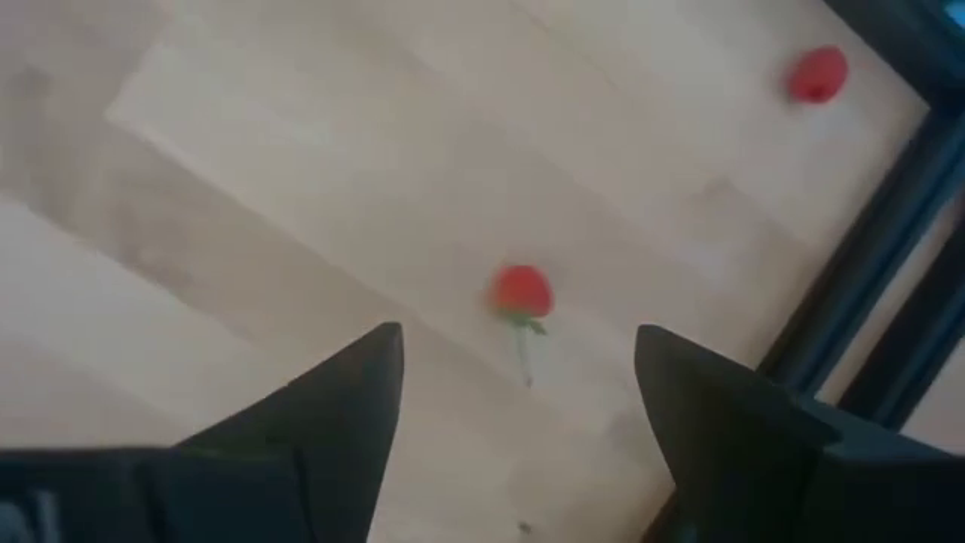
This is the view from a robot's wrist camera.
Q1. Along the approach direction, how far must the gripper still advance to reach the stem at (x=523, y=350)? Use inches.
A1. 4.3

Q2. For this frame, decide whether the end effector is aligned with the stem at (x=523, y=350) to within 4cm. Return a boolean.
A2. false

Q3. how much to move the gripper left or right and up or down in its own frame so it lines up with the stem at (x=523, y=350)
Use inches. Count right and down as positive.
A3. [0.3, 2.4]

